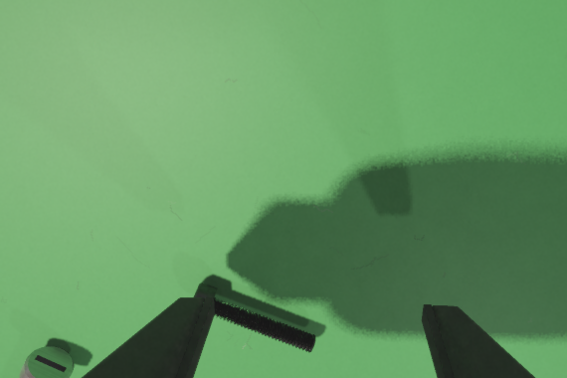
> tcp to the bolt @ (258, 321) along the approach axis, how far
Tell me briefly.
13 mm or so.
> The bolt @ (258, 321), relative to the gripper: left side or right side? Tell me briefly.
Pretty sure it's left.
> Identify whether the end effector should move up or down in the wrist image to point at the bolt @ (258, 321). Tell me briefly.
Shift down, then it points at the bolt @ (258, 321).
